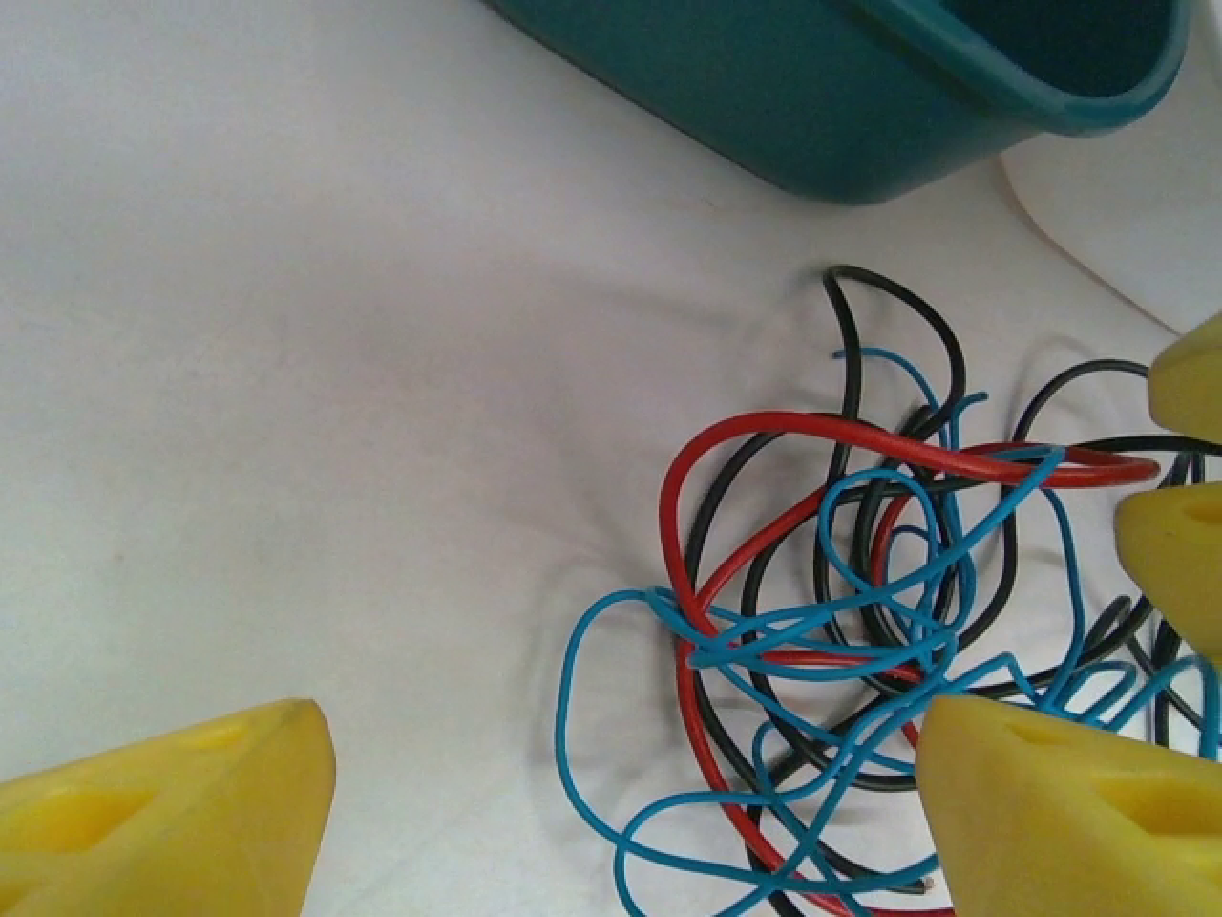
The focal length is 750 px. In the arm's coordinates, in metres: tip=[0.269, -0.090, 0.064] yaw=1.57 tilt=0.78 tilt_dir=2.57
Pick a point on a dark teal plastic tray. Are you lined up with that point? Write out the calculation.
Dark teal plastic tray: pixel (846, 100)
Going straight down, the gripper lands at: (496, 695)
Gap right in the image ≈ 0.052 m
Gap up in the image ≈ 0.109 m
Image right, in the arm's axes = (cos(yaw), sin(yaw)) = (cos(1.57), sin(1.57)) = (0.001, 1.000)
Image up, in the arm's axes = (-sin(yaw), cos(yaw)) = (-1.000, 0.001)
Move = gap right * image right + gap up * image up = 0.052 * (0.001, 1.000) + 0.109 * (-1.000, 0.001) = (-0.109, 0.052) m
New position = tip + move = (0.269, -0.090) + (-0.109, 0.052) = (0.160, -0.038) m
Length of the move = sqrt((-0.109)^2 + 0.052^2) = 0.121 m
Lined up (within 0.02 m)? 0.121 >= 0.02, so no
